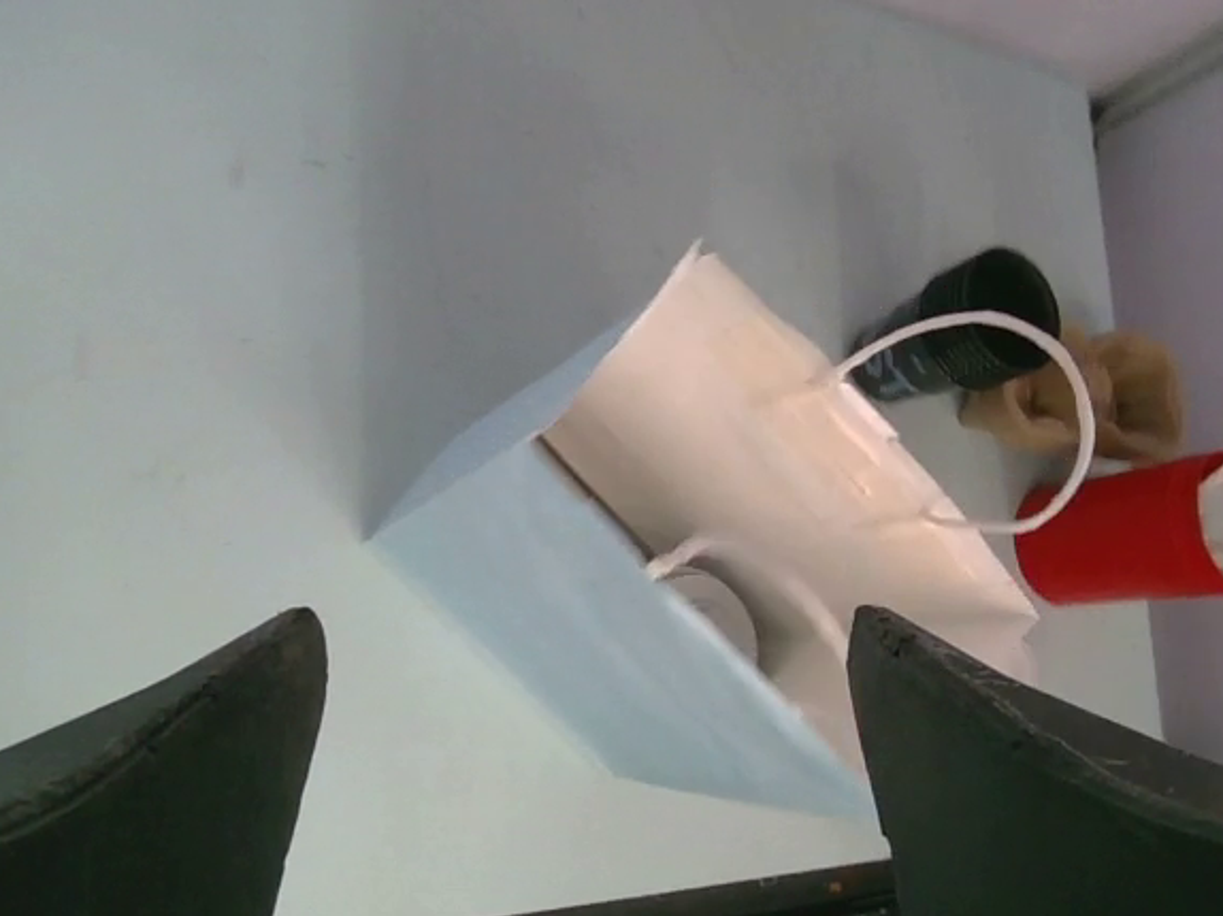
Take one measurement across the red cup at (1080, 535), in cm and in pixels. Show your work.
Actual size ≈ 14.5 cm
Edges: (1015, 542), (1199, 525)
Apparent size = √((1199 - 1015)² + (542 - 525)²) = 185 px
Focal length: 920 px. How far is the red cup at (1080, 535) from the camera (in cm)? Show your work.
Distance from the camera = focal length × actual size / apparent size = 920 × 14.5 / 185 = 72.1 cm
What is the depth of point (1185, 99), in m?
0.886
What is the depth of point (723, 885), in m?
0.603
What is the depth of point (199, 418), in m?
0.505
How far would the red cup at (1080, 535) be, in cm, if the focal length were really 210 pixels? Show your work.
Distance from the camera = focal length × actual size / apparent size = 210 × 14.5 / 185 = 16.5 cm
